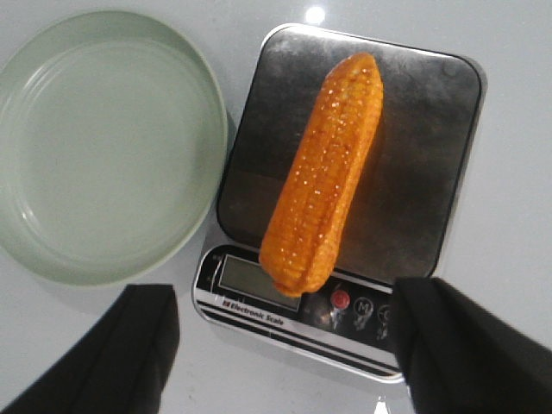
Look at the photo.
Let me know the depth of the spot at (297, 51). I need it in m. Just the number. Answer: 0.271
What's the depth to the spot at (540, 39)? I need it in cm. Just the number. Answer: 28.6
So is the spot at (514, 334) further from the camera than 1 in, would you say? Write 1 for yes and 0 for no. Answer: 1
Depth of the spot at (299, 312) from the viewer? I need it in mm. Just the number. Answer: 268
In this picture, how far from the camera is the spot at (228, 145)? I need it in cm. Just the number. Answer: 30.2
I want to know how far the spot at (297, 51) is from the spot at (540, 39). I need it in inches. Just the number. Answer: 6.5
